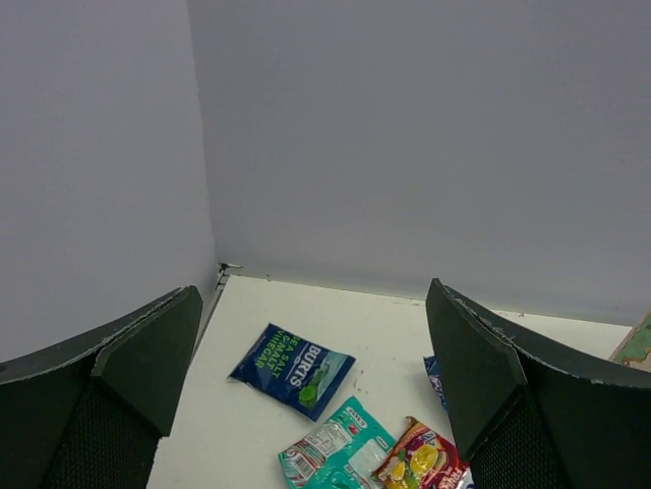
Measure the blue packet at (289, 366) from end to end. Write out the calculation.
Actual size ≈ 16.4 cm
Edges: (252, 347), (336, 390)
Size in pixels = √((336 − 252)² + (390 − 347)²) = 94 px
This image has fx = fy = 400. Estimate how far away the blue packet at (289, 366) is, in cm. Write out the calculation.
Depth = focal length × actual size ÷ size in pixels = 400 × 16.4 ÷ 94 = 69.8 cm
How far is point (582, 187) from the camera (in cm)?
72.0
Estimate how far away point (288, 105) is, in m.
0.690
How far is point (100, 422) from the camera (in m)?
0.087
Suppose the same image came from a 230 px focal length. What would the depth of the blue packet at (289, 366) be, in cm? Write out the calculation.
Depth = focal length × actual size ÷ size in pixels = 230 × 16.4 ÷ 94 = 40.1 cm
